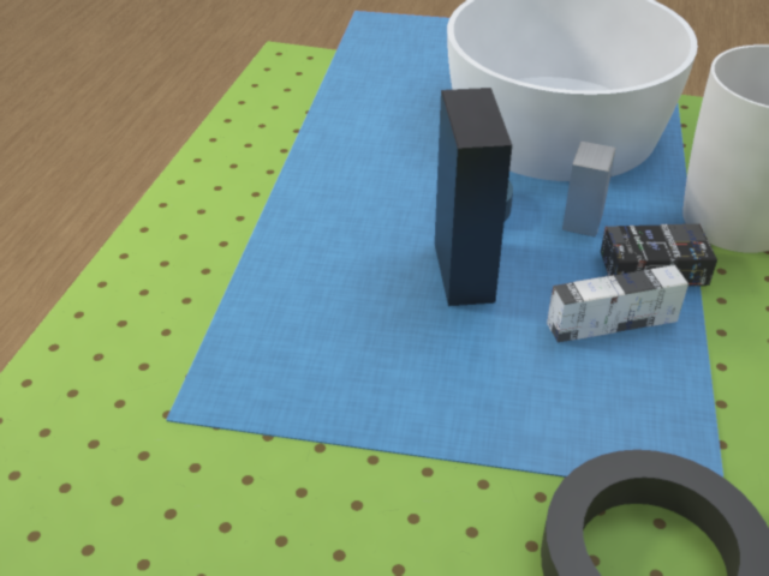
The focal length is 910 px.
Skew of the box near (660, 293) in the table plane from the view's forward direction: 77 degrees
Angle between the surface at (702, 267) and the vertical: 1 degree
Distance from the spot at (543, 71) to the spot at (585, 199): 234 mm
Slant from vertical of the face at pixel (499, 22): 8 degrees
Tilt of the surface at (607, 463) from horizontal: 0 degrees
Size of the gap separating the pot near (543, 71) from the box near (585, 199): 22 mm
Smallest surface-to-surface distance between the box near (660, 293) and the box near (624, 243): 16 mm
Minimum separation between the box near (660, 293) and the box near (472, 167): 38 mm
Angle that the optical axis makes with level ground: 42 degrees
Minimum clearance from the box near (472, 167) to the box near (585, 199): 64 mm
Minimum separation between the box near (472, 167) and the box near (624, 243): 83 mm
